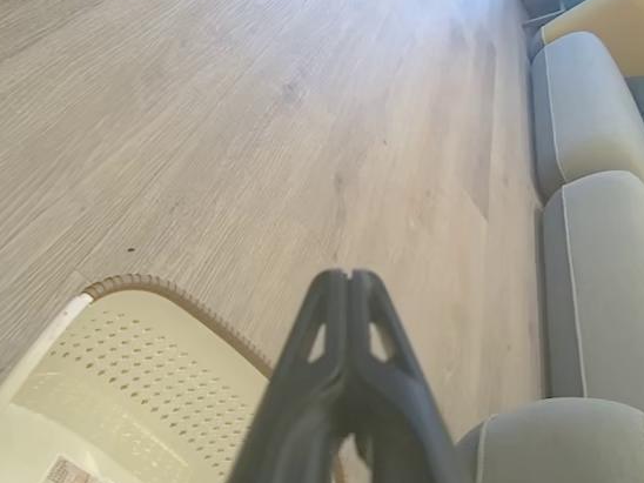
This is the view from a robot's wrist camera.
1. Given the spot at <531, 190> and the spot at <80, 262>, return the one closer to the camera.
the spot at <80, 262>
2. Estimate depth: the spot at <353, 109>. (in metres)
around 1.15m
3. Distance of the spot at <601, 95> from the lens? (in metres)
around 2.15m
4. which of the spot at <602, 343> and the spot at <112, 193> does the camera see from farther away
the spot at <602, 343>
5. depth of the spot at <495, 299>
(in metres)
around 1.37m
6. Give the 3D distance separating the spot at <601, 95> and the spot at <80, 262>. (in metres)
around 2.13m
